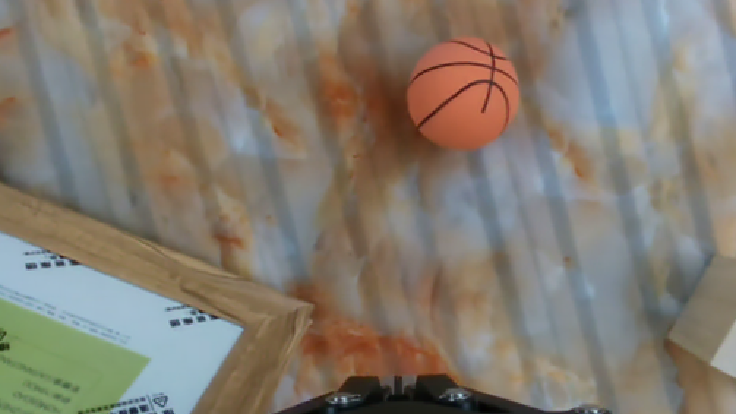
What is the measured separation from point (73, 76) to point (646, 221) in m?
0.347

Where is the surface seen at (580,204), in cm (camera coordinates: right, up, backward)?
(12.5, 0.2, -38.3)

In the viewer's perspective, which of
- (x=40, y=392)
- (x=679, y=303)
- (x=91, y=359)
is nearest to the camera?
(x=40, y=392)

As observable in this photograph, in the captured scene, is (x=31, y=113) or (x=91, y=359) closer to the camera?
(x=91, y=359)

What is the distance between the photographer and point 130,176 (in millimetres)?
402

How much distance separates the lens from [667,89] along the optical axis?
14.83 inches

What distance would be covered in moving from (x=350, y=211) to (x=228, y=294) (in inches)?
3.32

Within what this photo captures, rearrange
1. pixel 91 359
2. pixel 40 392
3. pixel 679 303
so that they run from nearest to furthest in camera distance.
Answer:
pixel 40 392, pixel 91 359, pixel 679 303

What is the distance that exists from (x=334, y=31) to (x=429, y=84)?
0.084 meters

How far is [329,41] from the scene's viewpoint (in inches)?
15.36

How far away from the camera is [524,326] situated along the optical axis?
389mm

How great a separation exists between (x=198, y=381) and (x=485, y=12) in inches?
10.04

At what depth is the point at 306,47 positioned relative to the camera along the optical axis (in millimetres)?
391

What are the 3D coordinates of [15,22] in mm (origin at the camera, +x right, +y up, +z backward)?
(-207, 108, -403)

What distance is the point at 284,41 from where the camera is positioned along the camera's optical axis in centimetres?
39.2

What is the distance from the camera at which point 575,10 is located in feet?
1.243

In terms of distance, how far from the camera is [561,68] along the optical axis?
0.381 meters

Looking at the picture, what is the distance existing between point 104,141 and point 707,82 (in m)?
0.354

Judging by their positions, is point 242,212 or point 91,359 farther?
point 242,212

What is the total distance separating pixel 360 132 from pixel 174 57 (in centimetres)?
11.7

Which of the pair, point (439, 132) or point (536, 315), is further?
point (536, 315)

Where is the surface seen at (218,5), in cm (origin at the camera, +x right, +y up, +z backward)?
(-8.7, 11.8, -39.4)

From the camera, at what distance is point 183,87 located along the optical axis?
39.8cm
